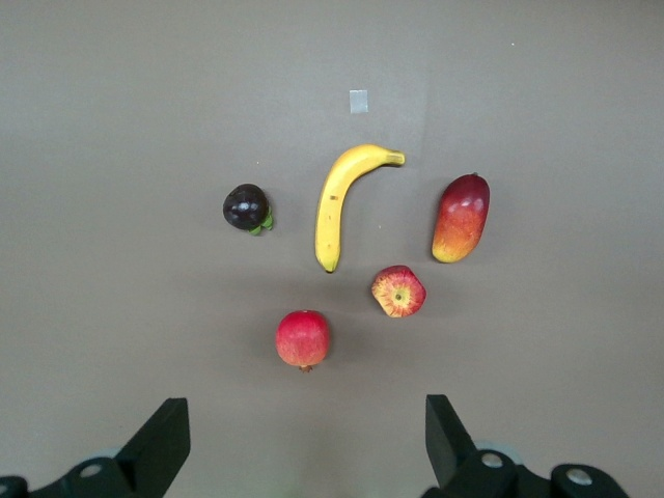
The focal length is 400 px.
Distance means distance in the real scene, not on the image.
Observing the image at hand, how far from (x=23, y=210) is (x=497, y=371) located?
29.30 inches

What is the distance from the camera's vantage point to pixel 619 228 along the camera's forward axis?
559mm

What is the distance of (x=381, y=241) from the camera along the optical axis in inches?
22.72

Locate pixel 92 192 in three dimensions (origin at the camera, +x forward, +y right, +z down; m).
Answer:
(0.580, -0.352, -0.089)

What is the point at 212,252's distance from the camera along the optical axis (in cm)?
58.9

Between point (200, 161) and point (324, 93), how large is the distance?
19.7 cm

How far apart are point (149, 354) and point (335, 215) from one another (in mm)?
363

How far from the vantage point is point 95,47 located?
54.5 cm

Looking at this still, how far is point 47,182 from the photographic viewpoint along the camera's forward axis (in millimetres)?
580

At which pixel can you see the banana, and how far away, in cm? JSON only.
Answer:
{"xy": [334, 208], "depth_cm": 53.7}

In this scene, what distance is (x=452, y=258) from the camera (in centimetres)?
53.4

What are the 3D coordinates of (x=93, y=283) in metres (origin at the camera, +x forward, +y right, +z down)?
(0.604, -0.365, 0.046)

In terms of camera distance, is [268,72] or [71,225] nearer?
[268,72]

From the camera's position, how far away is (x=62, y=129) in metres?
0.566

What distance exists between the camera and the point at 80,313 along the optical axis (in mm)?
613

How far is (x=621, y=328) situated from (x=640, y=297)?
0.169 ft

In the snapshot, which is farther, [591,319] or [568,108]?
[591,319]
